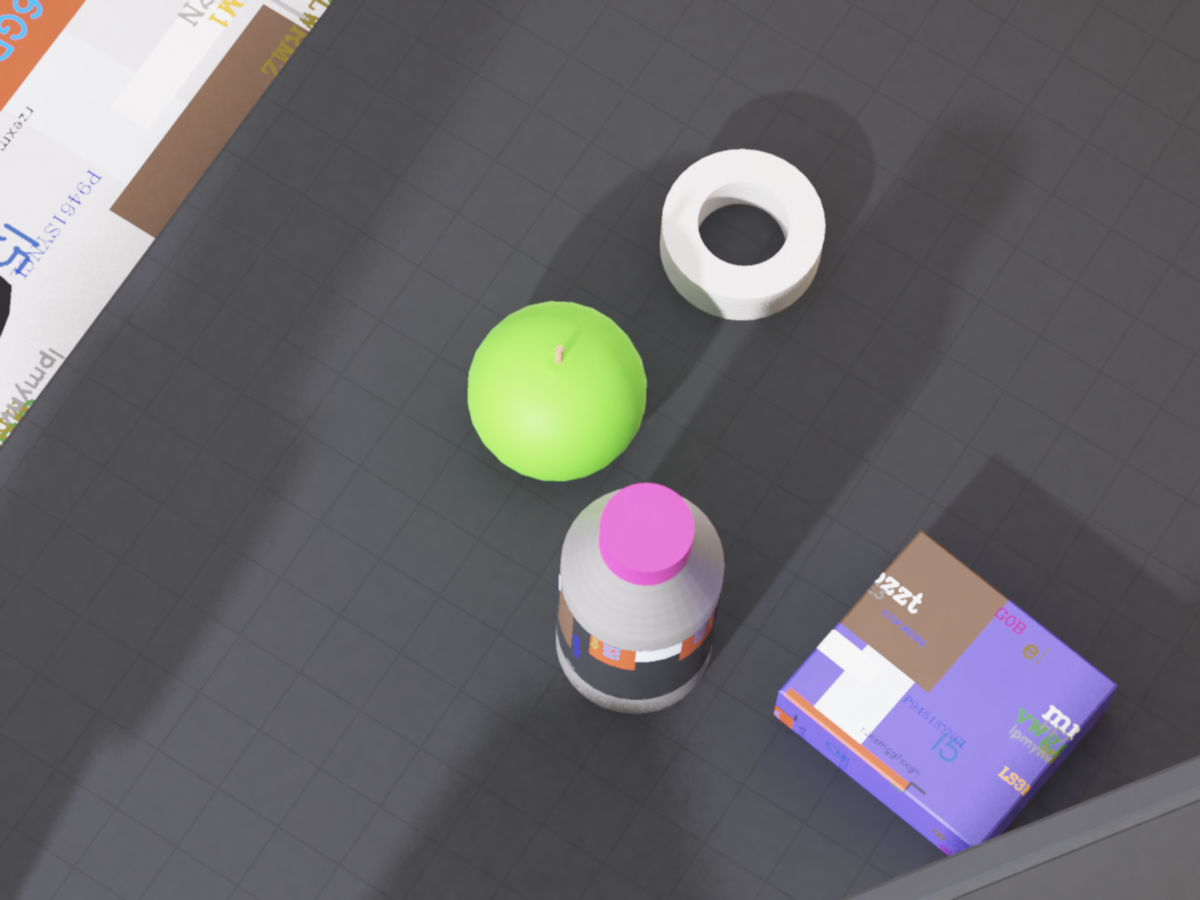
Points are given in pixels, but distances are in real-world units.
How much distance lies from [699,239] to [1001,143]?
0.390 feet

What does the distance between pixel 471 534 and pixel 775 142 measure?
7.15 inches

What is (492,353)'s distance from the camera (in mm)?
1603

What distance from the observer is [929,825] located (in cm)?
158.3

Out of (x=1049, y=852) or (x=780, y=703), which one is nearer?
(x=1049, y=852)

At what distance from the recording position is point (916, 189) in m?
1.68

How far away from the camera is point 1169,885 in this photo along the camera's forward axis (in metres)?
1.21

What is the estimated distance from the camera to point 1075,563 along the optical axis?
5.357ft

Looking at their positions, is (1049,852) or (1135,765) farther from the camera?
(1135,765)

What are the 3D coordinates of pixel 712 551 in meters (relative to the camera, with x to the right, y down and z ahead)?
(0.036, 0.033, 1.542)

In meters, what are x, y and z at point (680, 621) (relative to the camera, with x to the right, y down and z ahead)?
(0.026, 0.055, 1.536)

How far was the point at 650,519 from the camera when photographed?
151.6 centimetres

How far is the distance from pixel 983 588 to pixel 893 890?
0.49 m

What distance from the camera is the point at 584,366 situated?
1.59 metres

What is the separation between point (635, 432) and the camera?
1.62 m

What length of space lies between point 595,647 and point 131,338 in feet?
0.70

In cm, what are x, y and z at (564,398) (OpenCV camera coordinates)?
(-1.2, -1.7, 159.1)

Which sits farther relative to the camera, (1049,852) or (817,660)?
(817,660)

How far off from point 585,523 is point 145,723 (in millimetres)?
173

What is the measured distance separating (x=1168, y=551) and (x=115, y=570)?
0.36m

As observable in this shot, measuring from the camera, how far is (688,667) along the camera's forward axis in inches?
62.27
